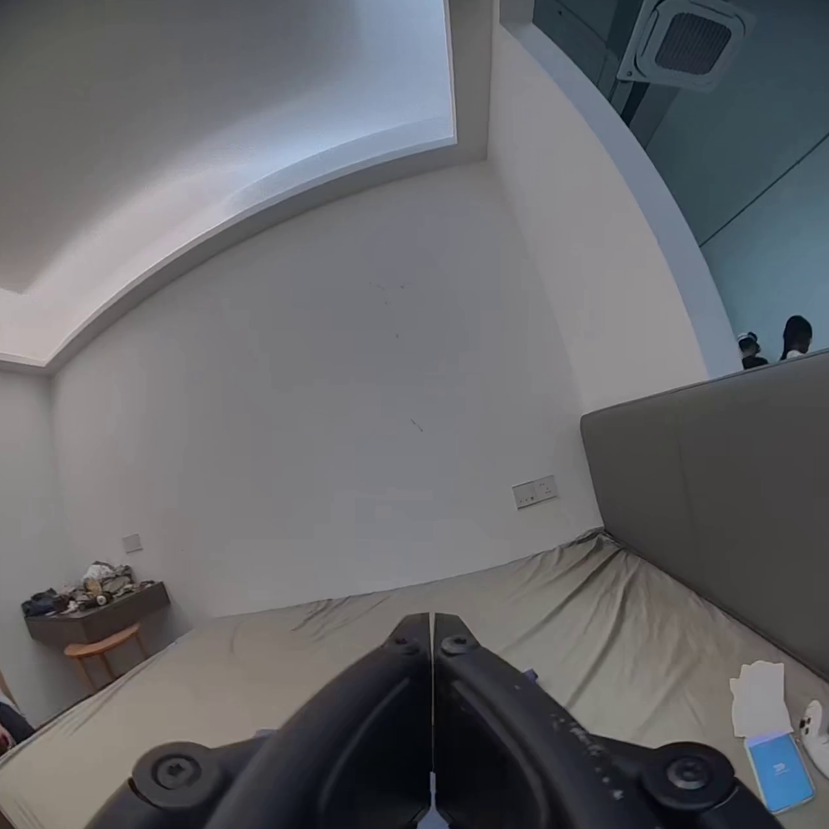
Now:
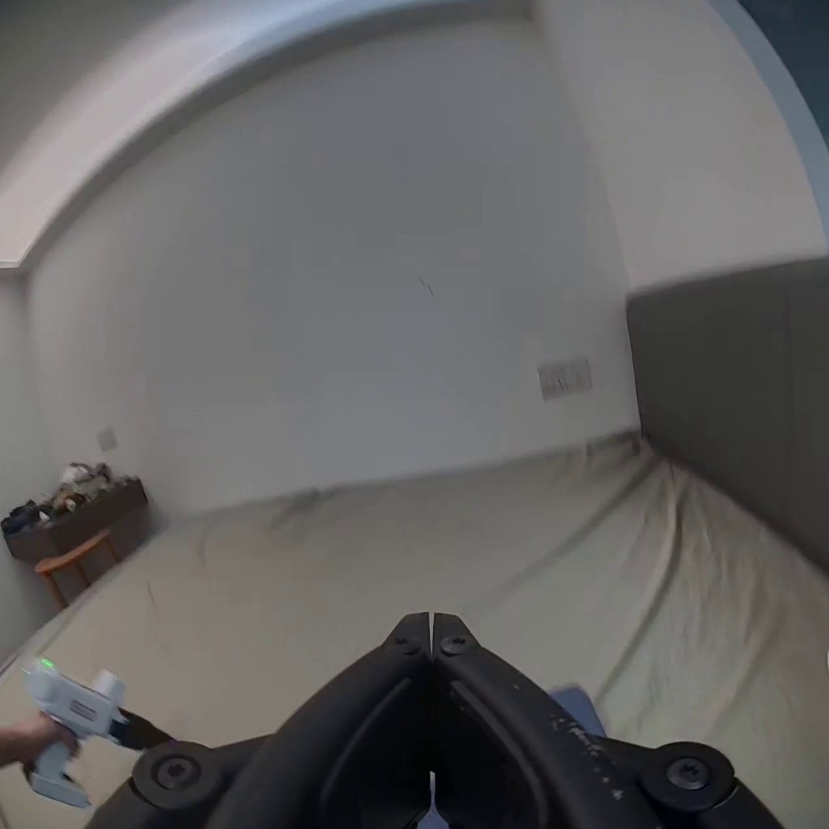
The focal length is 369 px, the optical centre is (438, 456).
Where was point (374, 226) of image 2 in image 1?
[373, 375]
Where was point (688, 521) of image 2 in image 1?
[632, 599]
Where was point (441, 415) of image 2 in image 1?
[435, 532]
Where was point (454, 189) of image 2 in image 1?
[436, 341]
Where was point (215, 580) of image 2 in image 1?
[250, 669]
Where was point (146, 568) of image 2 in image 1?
[179, 660]
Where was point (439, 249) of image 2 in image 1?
[427, 393]
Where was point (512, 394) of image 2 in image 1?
[493, 511]
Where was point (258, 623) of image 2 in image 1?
[296, 698]
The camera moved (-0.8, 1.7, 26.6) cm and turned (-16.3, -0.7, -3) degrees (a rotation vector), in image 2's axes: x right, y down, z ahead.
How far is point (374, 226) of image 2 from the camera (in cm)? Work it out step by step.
Same point in image 1: (373, 375)
Lens distortion: too large to triangulate
Depth by eye ≈ 109.0 cm
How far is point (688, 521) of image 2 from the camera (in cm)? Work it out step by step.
Same point in image 1: (632, 599)
Lens distortion: too large to triangulate
Depth by eye ≈ 64.3 cm
